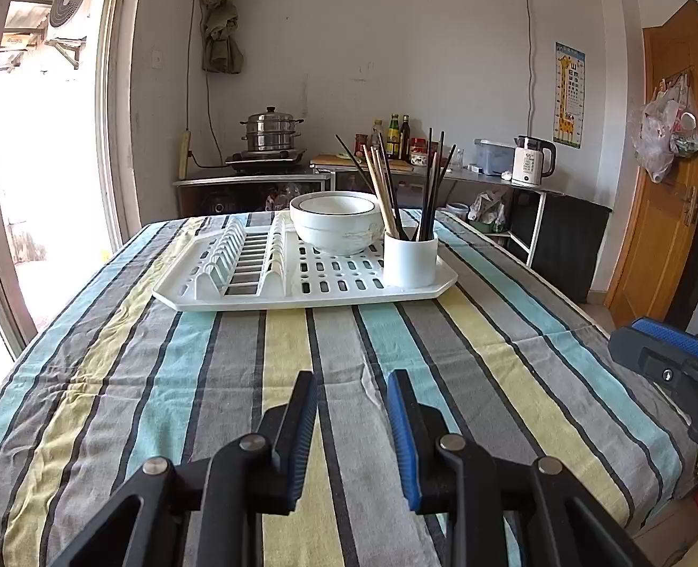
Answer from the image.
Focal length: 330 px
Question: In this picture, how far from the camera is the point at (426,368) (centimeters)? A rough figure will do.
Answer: About 29 cm.

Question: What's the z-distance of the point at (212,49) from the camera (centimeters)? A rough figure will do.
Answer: Roughly 134 cm.

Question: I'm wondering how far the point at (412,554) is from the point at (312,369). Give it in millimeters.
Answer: approx 178 mm

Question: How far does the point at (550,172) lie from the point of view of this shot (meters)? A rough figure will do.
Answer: Roughly 1.28 m from the viewpoint.

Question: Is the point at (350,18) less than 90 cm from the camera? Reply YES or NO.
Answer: NO

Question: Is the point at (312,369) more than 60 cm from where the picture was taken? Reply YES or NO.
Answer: NO

